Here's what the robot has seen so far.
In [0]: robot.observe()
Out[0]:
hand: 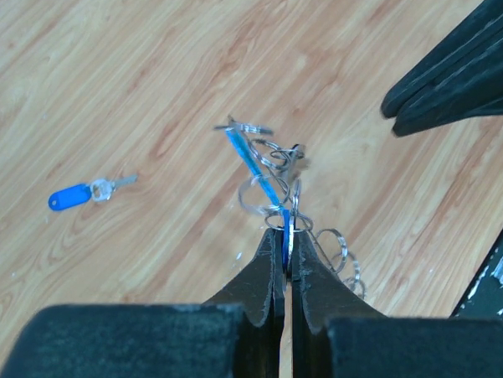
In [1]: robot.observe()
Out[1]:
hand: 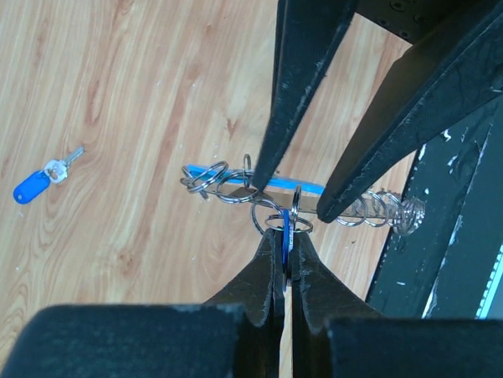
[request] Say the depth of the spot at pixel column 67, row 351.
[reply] 3.2 centimeters
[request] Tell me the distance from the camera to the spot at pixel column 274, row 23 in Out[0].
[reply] 45.4 centimeters
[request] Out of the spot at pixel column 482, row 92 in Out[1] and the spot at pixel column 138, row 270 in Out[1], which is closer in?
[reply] The spot at pixel column 482, row 92 in Out[1]
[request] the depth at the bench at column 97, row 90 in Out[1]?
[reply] 43.2 centimeters
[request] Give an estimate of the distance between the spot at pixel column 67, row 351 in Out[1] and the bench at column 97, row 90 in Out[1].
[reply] 44.8 centimeters
